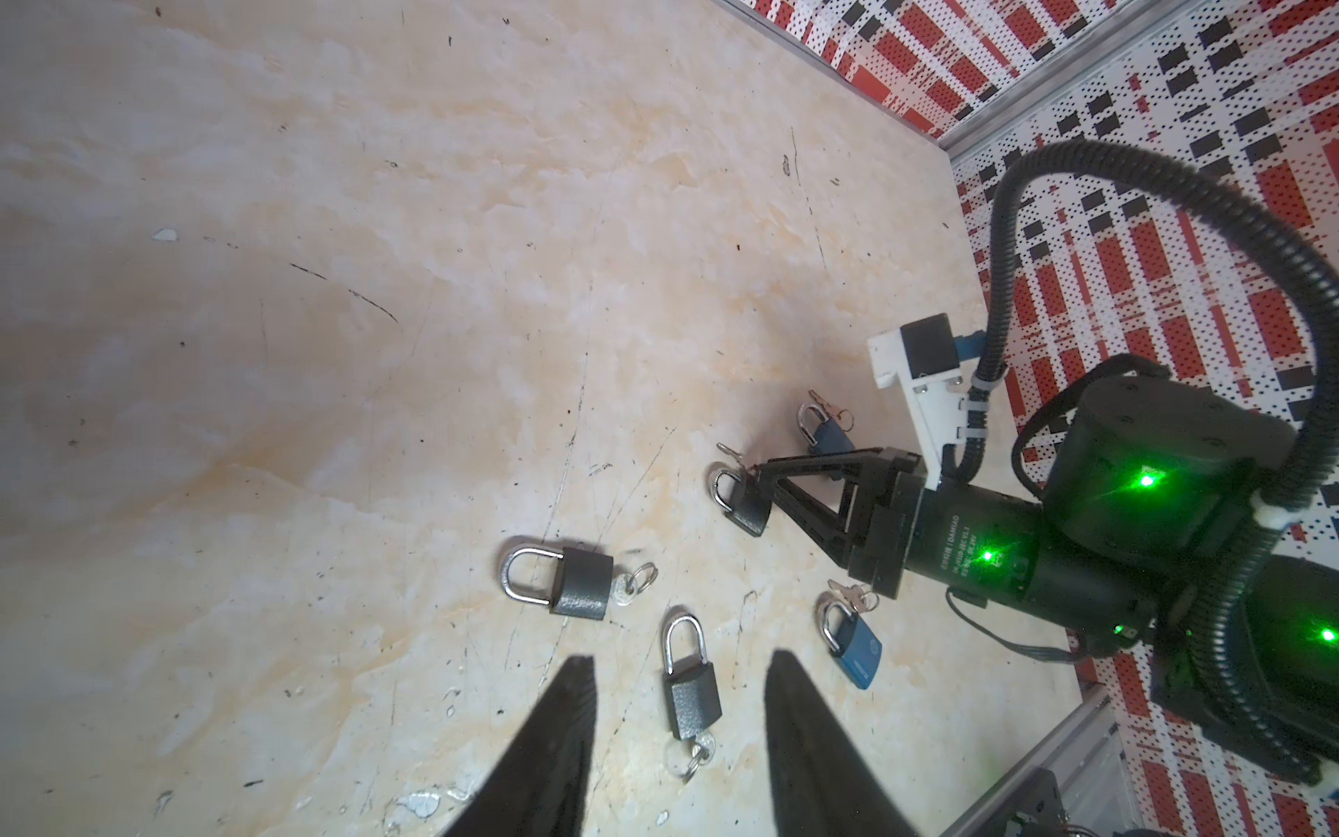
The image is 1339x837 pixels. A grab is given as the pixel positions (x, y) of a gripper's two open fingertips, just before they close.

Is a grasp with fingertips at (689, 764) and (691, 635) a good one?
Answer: Yes

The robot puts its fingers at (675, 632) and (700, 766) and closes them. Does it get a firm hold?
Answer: Yes

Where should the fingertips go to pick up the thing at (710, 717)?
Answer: [[651, 718], [723, 679]]

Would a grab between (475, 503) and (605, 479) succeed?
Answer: No

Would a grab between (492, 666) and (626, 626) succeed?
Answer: No

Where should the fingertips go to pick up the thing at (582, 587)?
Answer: [[549, 640], [580, 527]]

